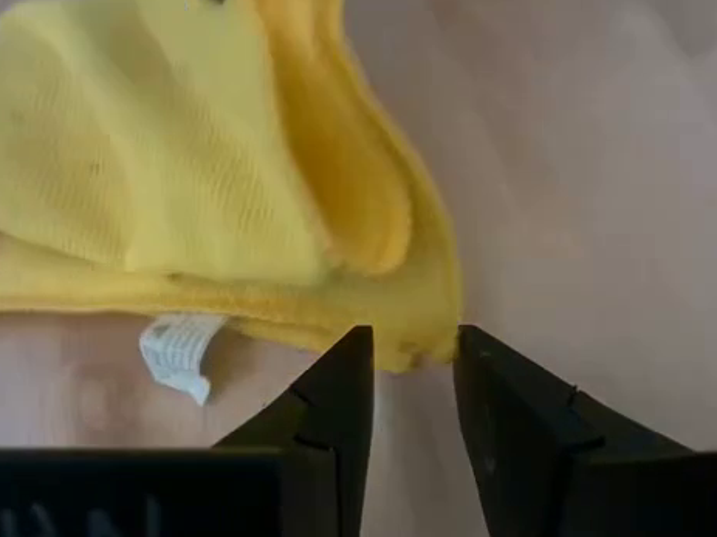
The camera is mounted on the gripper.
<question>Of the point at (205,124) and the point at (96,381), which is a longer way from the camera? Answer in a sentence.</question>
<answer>The point at (96,381) is more distant.</answer>
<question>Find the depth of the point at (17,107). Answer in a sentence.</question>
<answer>It's about 13.9 cm away.</answer>
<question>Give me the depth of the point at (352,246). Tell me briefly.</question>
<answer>Roughly 11.7 cm from the viewpoint.</answer>
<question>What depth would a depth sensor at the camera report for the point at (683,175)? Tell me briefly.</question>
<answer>Close to 11.4 cm.</answer>
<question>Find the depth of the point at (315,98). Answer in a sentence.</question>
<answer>That's 11.7 cm.</answer>
